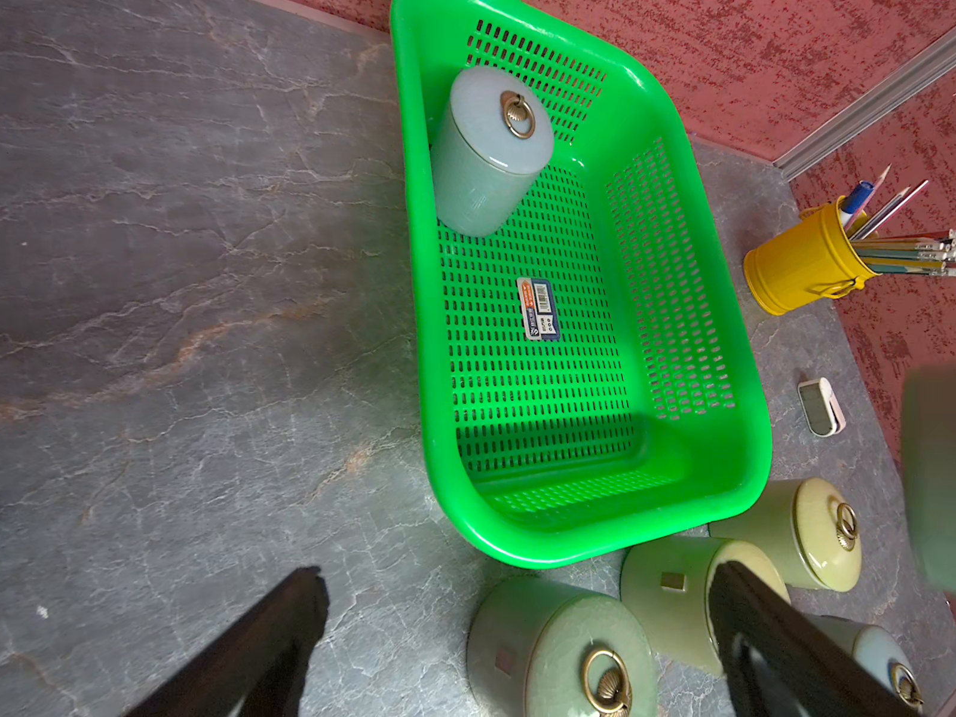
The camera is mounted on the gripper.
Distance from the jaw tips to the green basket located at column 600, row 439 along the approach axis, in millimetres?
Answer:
About 217 millimetres, forward only.
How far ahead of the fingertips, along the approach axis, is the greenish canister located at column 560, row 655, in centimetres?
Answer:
5.0 centimetres or so.
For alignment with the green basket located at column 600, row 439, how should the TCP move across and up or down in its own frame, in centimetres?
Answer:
You'd move 7.2 centimetres to the right and 12.9 centimetres down.
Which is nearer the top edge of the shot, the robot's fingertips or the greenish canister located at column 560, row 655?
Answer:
The robot's fingertips are closer to the top edge than the greenish canister located at column 560, row 655.
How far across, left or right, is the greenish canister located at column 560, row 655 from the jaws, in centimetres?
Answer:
Best guess: 2.1 centimetres to the right.
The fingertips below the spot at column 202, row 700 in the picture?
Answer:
No.
